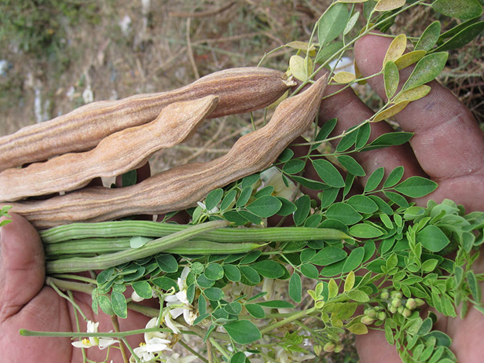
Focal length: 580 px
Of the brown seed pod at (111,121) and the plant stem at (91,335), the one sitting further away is the brown seed pod.
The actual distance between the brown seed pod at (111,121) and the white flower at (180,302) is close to 13.1 centimeters.
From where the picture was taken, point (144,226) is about 37.2 centimeters away.
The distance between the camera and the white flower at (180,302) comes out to 35.9 centimeters.
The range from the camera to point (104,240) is 39.0 centimeters.
